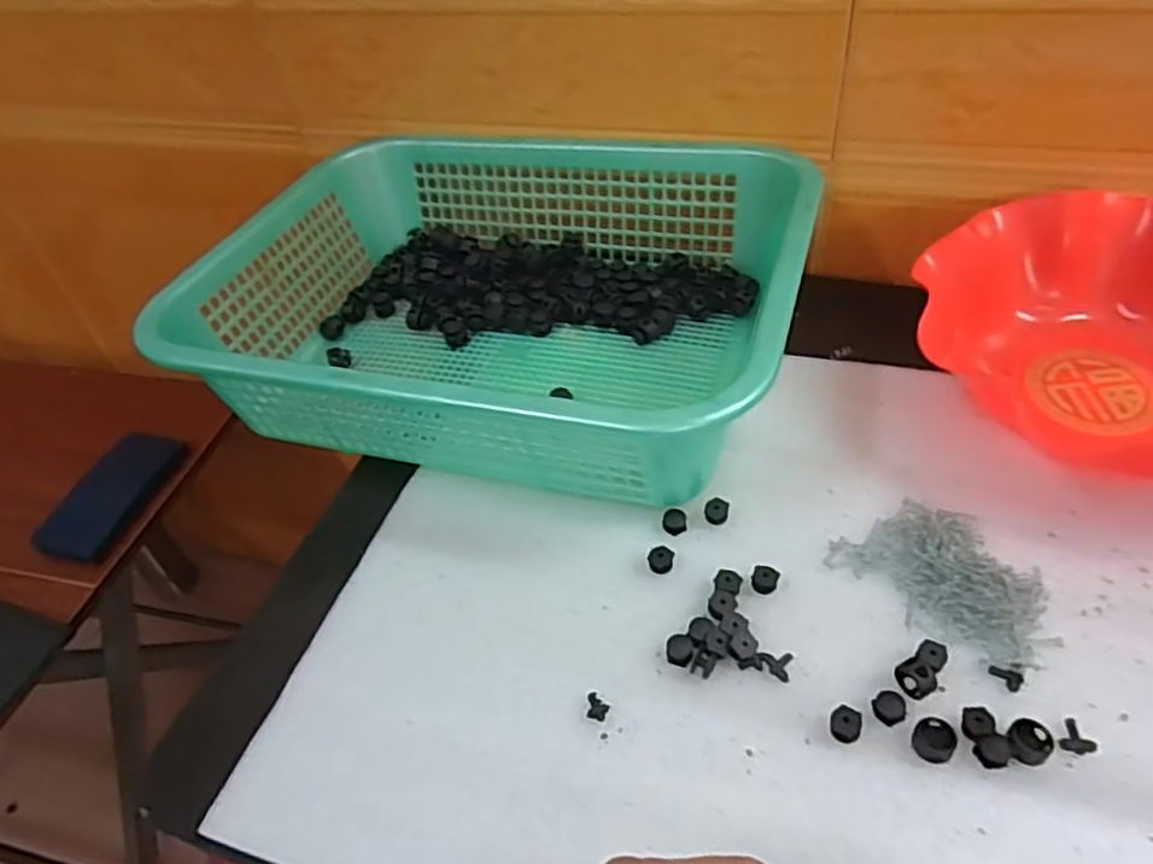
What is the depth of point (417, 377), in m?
0.469
